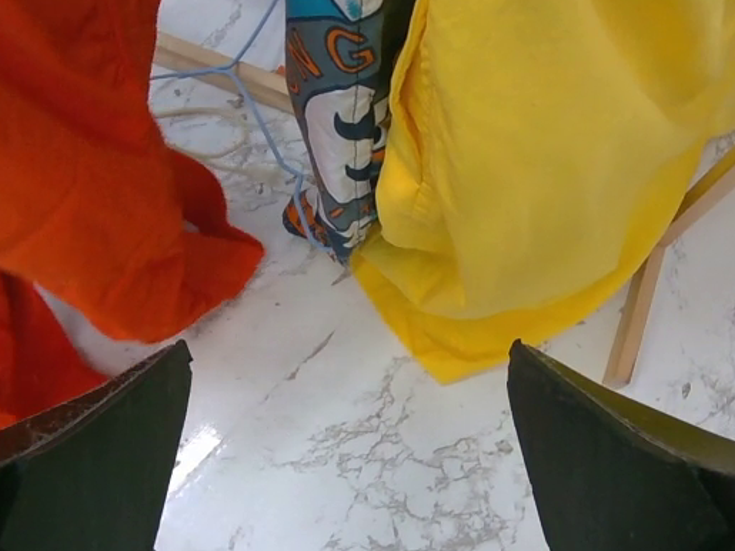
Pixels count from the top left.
Say the depth of the point at column 341, row 217. Answer in inches. A rough figure will do.
around 13 inches
Say the depth of the point at column 474, row 40. Answer in inches. A rough figure will do.
around 6 inches
Say the depth of the point at column 481, row 270. Answer in inches. A rough figure will do.
around 10 inches
Say the depth of the point at column 344, row 441. Answer in inches. A rough figure will do.
around 17 inches
